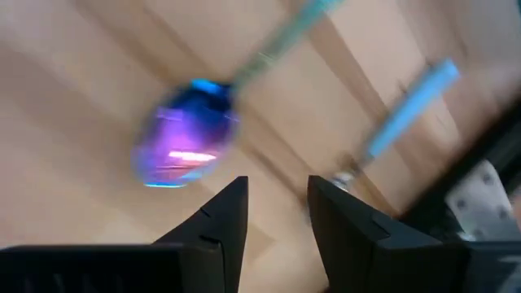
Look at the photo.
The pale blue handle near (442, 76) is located 176 millimeters from the end effector's fingertips.
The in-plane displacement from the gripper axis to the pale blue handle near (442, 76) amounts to 130 millimeters to the right and 35 millimeters up.
